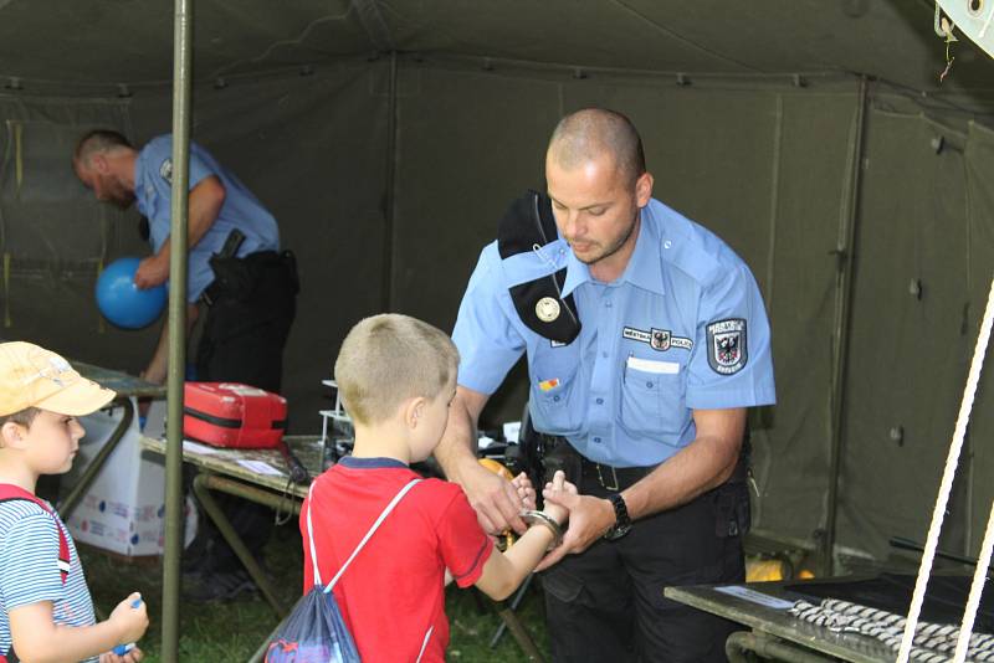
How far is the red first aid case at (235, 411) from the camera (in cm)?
465.2
